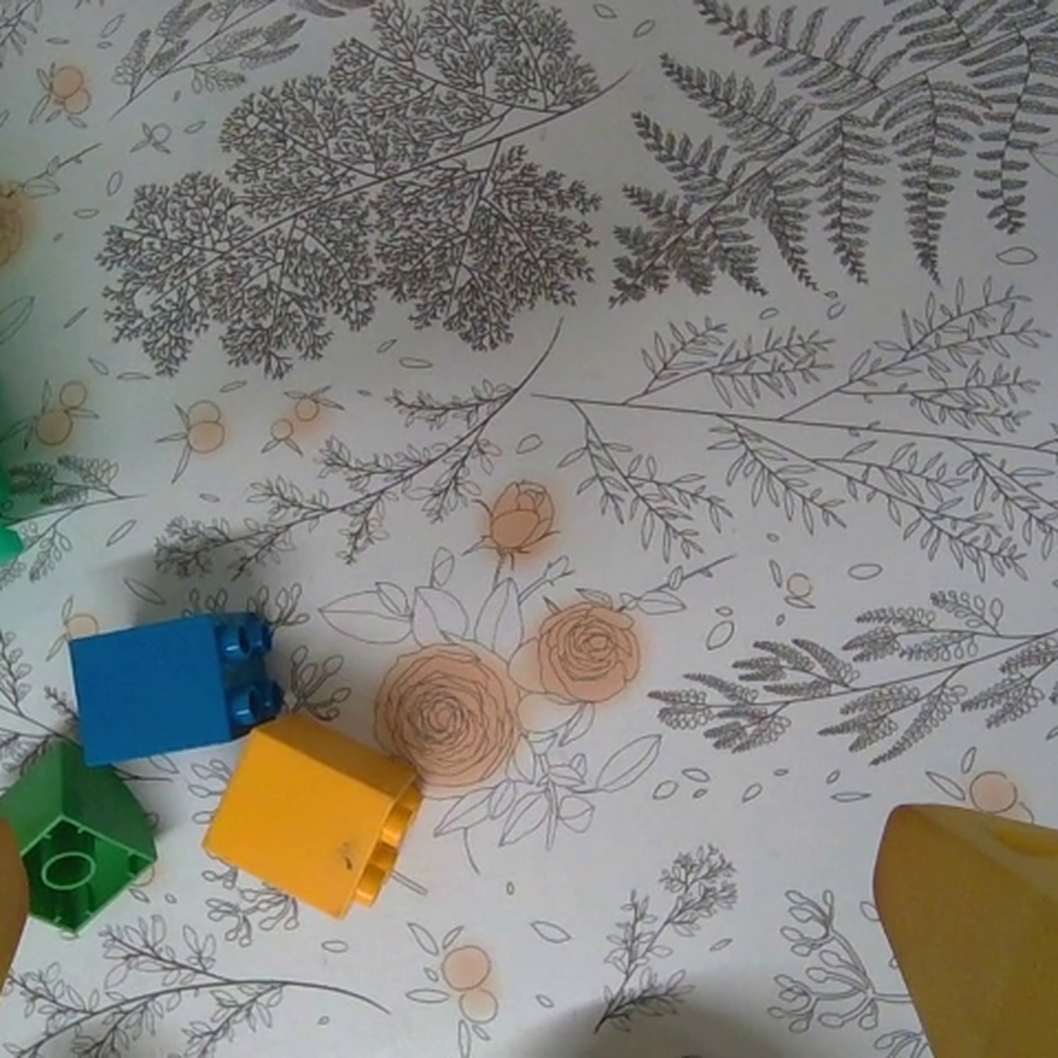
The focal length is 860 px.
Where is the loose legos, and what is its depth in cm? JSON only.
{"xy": [311, 812], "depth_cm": 20.2}
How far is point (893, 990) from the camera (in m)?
0.209
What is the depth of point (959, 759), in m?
0.211
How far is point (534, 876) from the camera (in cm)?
22.4
